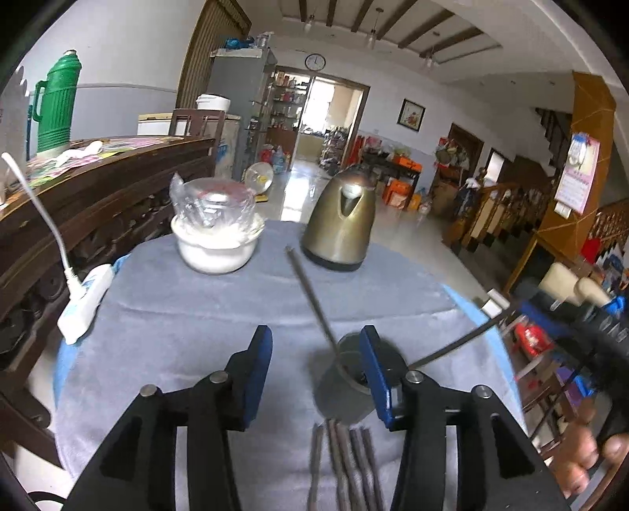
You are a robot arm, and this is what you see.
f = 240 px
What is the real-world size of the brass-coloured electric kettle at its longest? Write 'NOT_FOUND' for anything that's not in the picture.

It comes to about 23.4cm.

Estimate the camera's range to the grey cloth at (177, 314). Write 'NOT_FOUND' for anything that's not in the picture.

The grey cloth at (177, 314) sits about 32.6cm away.

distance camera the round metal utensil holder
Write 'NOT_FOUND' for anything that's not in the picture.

Close to 20.3cm.

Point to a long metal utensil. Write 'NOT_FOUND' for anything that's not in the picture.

(311, 298)

